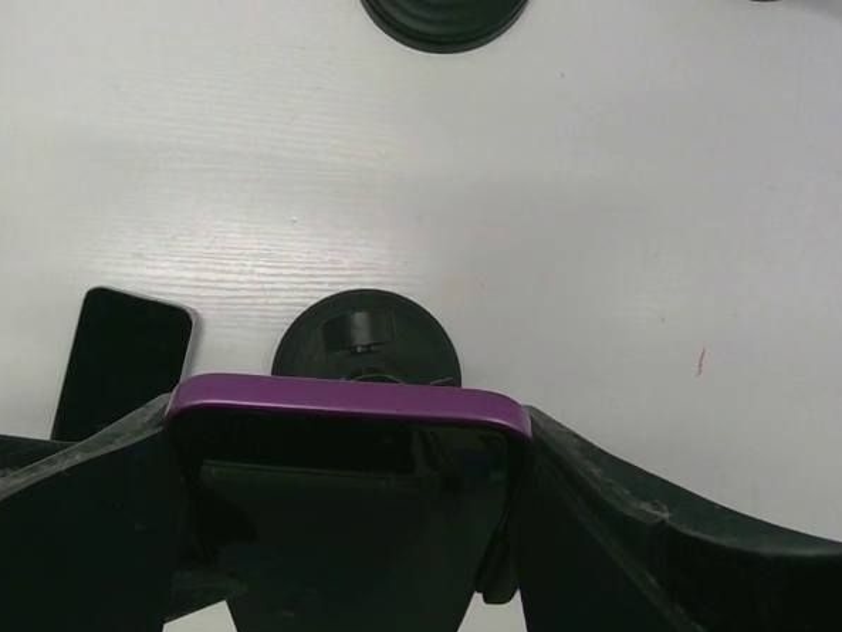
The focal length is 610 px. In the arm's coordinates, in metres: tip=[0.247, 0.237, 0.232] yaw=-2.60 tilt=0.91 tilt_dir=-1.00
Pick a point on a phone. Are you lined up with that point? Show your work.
Phone: pixel (368, 469)
Going straight down, the gripper lands at: (347, 413)
Error right in the picture ≈ 0.007 m
Error up in the picture ≈ -0.009 m
Picture right, in the arm's axes = (cos(yaw), sin(yaw)) = (cos(-2.60), sin(-2.60)) = (-0.857, -0.516)
Picture up, in the arm's axes = (-sin(yaw), cos(yaw)) = (0.516, -0.857)
Move = error right × picture right + error up × picture up = 0.007 × (-0.857, -0.516) + (-0.009) × (0.516, -0.857) = (-0.011, 0.004) m
Target = tip + move = (0.247, 0.237) + (-0.011, 0.004) = (0.236, 0.241) m
Length of the move = √((-0.011)² + 0.004²) = 0.012 m
Lined up (within 0.02 m)? 0.012 < 0.02, so yes
